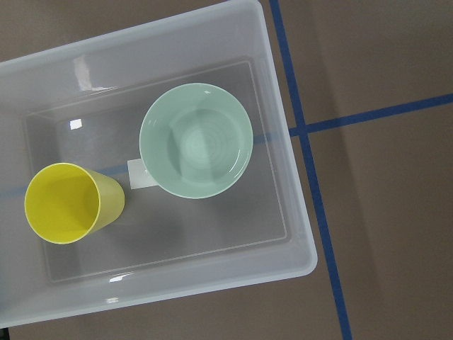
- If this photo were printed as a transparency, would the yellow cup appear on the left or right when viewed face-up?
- left
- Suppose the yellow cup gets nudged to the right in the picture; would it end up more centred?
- yes
